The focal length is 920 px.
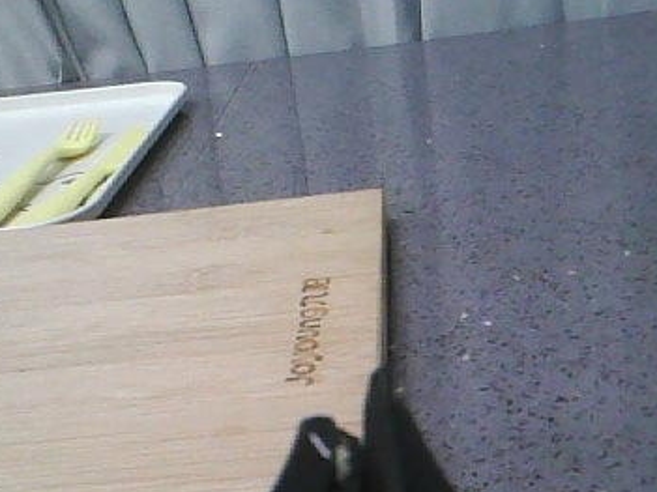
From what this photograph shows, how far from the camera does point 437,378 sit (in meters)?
0.30

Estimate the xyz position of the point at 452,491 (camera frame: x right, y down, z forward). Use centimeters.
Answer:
(1.2, 2.4, 9.2)

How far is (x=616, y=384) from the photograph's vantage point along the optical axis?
0.28 m

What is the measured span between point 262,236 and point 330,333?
0.09m

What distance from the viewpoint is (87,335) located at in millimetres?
323

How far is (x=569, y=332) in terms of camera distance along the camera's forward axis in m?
0.31

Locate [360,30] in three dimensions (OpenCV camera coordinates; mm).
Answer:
(27, -179, 765)

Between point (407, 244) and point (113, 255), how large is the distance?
4.86 inches

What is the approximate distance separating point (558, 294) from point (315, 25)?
0.47 m

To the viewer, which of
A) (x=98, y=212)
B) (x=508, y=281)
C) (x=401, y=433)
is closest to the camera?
(x=401, y=433)

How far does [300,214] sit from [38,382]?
0.14 metres

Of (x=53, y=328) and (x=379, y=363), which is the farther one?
(x=53, y=328)

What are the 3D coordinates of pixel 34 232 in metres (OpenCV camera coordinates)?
(-0.133, -0.006, 0.421)

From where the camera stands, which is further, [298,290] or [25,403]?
[298,290]

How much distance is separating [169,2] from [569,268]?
19.68 inches

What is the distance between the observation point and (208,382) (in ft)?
0.93

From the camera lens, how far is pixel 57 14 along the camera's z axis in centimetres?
76.2

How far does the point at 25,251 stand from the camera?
402 mm

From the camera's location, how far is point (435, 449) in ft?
0.87

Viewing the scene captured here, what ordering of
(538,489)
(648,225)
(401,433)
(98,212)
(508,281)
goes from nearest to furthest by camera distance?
(401,433) < (538,489) < (508,281) < (648,225) < (98,212)

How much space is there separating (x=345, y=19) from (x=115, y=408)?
541mm

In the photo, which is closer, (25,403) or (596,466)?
(596,466)

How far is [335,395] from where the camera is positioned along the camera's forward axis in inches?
10.47
